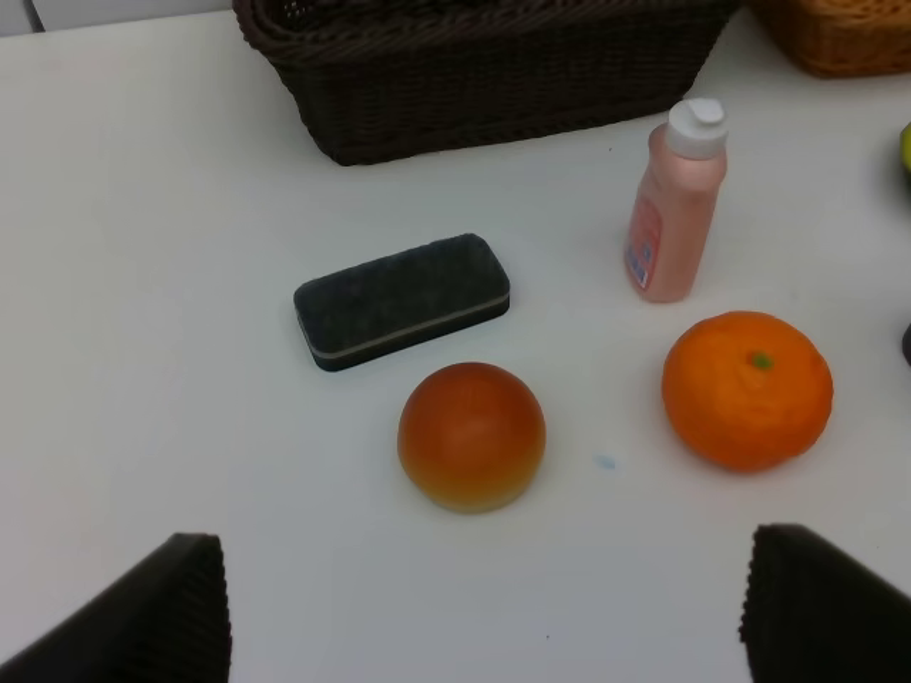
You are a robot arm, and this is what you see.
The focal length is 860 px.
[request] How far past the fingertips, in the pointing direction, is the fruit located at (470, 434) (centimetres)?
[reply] Estimated 19.6 centimetres.
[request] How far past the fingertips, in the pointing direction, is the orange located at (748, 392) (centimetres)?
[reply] Estimated 21.3 centimetres.
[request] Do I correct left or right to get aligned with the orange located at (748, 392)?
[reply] Hmm, right.
